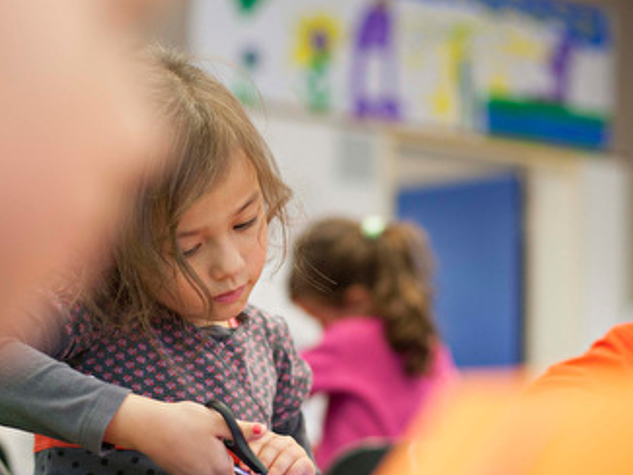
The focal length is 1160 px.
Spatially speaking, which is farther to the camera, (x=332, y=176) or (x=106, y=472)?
(x=332, y=176)

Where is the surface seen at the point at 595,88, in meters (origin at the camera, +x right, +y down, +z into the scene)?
(1.35, -0.72, 5.71)

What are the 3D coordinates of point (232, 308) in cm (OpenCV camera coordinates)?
(-8, 6, 104)

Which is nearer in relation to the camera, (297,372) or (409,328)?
(297,372)

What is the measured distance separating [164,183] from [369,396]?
5.14 feet

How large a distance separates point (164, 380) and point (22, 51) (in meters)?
0.71

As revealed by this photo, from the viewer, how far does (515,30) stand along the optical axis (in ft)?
17.9

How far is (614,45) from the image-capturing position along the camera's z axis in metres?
5.85

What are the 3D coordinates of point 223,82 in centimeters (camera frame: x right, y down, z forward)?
(-9, -15, 113)

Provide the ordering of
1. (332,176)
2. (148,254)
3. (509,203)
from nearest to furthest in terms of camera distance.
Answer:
1. (148,254)
2. (332,176)
3. (509,203)

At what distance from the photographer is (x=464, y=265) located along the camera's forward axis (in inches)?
300

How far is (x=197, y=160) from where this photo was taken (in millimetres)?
1012

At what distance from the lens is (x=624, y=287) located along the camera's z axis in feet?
18.7

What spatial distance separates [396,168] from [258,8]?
10.8ft

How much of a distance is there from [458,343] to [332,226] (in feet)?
16.3

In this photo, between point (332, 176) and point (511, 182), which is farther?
point (511, 182)

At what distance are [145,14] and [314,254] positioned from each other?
7.52ft

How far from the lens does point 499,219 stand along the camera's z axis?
24.5 ft

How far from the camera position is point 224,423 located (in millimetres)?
909

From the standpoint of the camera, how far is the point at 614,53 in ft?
19.2

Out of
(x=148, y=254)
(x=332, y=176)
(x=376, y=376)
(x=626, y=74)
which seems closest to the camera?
(x=148, y=254)

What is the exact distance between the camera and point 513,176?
7.40 metres

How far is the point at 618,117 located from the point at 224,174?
5067 mm
